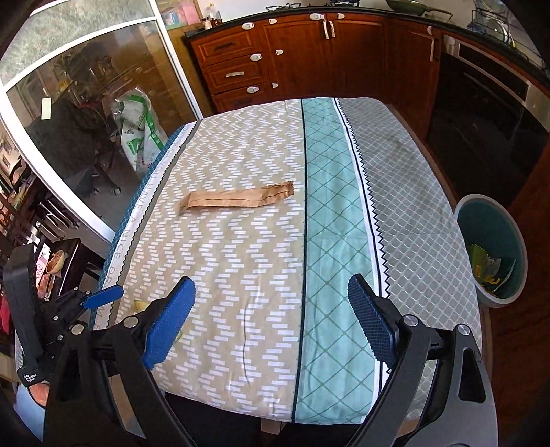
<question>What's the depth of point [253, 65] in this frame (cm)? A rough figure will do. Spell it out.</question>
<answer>One hundred four centimetres</answer>
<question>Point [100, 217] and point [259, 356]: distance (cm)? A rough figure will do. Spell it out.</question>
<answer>One hundred sixty-six centimetres</answer>
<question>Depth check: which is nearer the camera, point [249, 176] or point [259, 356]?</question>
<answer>Point [259, 356]</answer>
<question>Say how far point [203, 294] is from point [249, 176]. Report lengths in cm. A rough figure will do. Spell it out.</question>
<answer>Twenty centimetres</answer>
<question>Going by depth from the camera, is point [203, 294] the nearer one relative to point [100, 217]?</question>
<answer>Yes</answer>
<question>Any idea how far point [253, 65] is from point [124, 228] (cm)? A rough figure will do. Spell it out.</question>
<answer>One hundred twenty-two centimetres</answer>
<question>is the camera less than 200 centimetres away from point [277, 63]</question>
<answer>Yes</answer>
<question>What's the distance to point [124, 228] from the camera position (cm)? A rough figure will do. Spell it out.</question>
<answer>Thirty-four centimetres</answer>
